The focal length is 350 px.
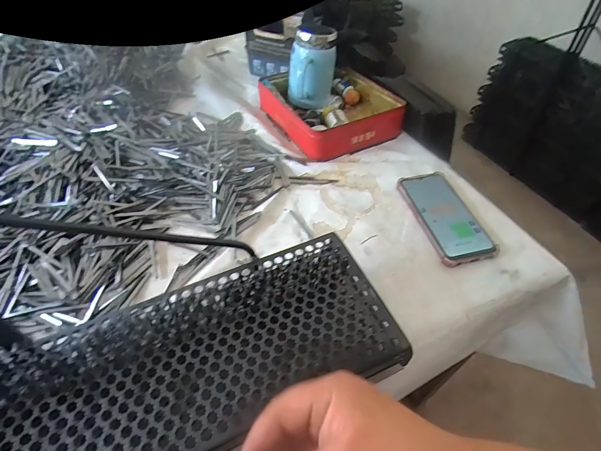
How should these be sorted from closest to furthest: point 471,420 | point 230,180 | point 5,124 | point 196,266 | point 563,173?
point 196,266 < point 230,180 < point 5,124 < point 471,420 < point 563,173

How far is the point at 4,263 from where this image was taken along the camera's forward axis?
0.42 metres

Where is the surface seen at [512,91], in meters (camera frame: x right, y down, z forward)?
(0.806, -0.509, 1.307)

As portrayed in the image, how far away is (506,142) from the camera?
56.40 inches

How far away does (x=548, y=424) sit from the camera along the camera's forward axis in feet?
2.58

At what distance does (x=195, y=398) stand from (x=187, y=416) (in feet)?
0.04

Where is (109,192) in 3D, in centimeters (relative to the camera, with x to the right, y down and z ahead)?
(-27.5, -4.7, 50.6)

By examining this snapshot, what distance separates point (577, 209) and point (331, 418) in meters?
1.50

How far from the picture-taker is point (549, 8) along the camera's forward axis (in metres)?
1.09

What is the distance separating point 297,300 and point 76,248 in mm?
295

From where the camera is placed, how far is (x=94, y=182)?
510 mm

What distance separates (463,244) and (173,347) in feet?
1.22

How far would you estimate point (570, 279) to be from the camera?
0.44 m

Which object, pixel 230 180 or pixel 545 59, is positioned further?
pixel 545 59

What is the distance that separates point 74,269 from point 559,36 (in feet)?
4.64

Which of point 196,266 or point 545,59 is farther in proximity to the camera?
point 545,59

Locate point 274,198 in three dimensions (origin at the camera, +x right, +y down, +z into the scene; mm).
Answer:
(-39, -41, 526)

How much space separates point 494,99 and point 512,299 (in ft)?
4.12

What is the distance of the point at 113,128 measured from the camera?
0.58 m

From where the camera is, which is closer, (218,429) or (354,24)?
(218,429)

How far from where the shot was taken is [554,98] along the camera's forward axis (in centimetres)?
118.1

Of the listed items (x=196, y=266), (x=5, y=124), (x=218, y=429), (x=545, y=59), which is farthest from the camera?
(x=545, y=59)

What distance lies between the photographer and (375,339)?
30.5 centimetres
